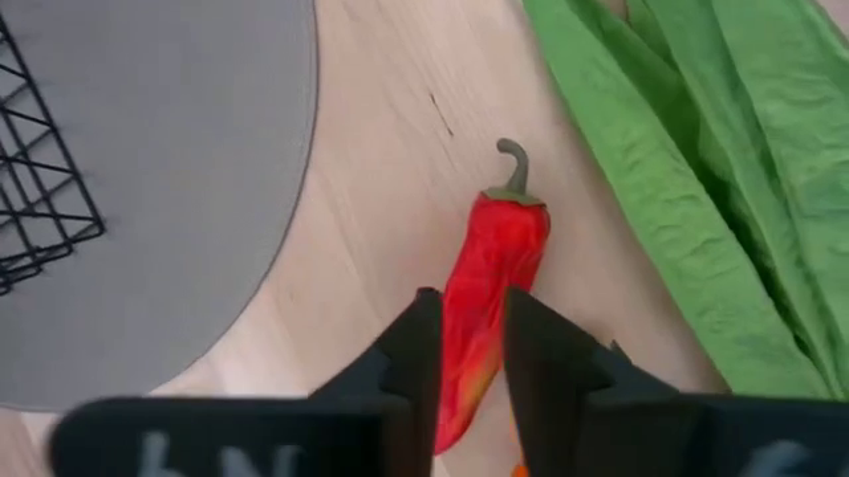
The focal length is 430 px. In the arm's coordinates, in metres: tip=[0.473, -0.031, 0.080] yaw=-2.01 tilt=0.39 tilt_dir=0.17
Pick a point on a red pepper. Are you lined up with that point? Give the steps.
Red pepper: pixel (494, 265)
Spot straight below the gripper: (483, 284)
Offset right in the image ≈ 0.003 m
Offset up in the image ≈ 0.007 m
Image right, in the arm's axes = (cos(yaw), sin(yaw)) = (cos(-2.01), sin(-2.01)) = (-0.425, -0.905)
Image up, in the arm's axes = (-sin(yaw), cos(yaw)) = (0.905, -0.425)
Move = offset right · image right + offset up · image up = 0.003 · (-0.425, -0.905) + 0.007 · (0.905, -0.425) = (0.005, -0.006) m
Target = tip + move = (0.473, -0.031) + (0.005, -0.006) = (0.478, -0.037) m
Distance to move = √(0.005² + (-0.006)²) = 0.008 m
Lined up (within 0.02 m)? 0.008 < 0.02, so yes
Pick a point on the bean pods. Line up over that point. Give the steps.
Bean pods: pixel (690, 199)
Spot straight below the gripper: (483, 284)
Offset right in the image ≈ 0.065 m
Offset up in the image ≈ 0.031 m
Image right, in the arm's axes = (cos(yaw), sin(yaw)) = (cos(-2.01), sin(-2.01)) = (-0.425, -0.905)
Image up, in the arm's axes = (-sin(yaw), cos(yaw)) = (0.905, -0.425)
Move = offset right · image right + offset up · image up = 0.065 · (-0.425, -0.905) + 0.031 · (0.905, -0.425) = (0.000, -0.072) m
Target = tip + move = (0.473, -0.031) + (0.000, -0.072) = (0.473, -0.103) m
Distance to move = √(0.000² + (-0.072)²) = 0.072 m
Lined up before moving (within 0.02 m)? 0.072 ≥ 0.02, so no
